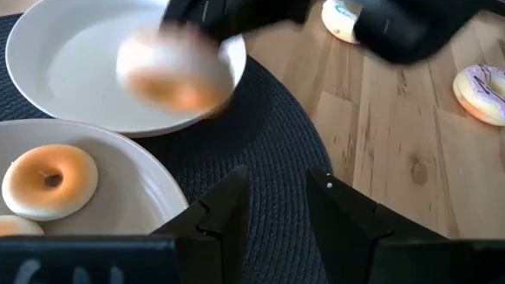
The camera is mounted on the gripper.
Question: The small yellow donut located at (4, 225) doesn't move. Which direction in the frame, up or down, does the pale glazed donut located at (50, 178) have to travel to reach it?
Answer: down

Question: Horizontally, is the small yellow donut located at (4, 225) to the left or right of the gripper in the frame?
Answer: left

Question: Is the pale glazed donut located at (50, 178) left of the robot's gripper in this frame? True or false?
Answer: true

